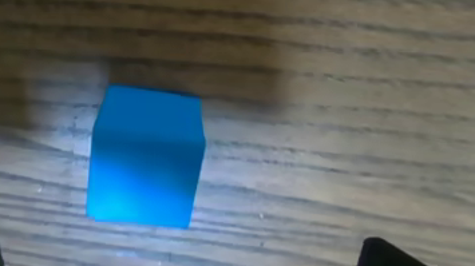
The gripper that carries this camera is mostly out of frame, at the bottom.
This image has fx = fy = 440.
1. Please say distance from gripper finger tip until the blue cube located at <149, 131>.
My estimate: 30 millimetres.
